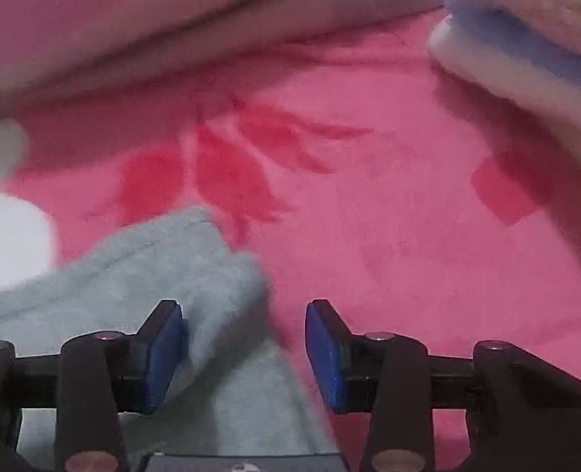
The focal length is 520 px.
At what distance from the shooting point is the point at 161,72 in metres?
0.30

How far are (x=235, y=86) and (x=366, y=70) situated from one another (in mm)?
79

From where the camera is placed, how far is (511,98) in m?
0.23

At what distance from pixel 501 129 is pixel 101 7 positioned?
0.22 metres

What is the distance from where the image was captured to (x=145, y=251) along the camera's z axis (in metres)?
0.20

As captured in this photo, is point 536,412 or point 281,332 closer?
point 536,412

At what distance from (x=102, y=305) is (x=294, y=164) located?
0.12 m

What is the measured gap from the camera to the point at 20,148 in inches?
10.97

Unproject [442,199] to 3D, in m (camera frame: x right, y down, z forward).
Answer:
(0.068, -0.015, 0.225)

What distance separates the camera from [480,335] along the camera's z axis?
6.85 inches

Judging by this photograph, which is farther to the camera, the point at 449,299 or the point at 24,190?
the point at 24,190

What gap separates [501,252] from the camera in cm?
20.0

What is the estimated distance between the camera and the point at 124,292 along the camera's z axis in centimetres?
17.6

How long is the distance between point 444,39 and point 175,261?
0.20 m

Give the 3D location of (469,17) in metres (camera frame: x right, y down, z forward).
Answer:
(0.097, -0.113, 0.247)

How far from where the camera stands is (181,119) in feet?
0.93

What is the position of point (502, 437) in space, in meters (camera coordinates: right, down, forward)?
(0.031, 0.029, 0.067)

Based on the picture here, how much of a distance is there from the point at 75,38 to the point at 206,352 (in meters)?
0.19

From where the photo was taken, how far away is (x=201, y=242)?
194 millimetres

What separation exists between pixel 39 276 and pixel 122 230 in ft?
0.14

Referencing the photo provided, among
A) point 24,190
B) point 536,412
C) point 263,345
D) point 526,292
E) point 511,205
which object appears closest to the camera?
point 536,412

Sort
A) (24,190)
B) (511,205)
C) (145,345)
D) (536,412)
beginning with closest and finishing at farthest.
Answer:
(536,412)
(145,345)
(511,205)
(24,190)

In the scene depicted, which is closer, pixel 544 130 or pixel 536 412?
pixel 536 412
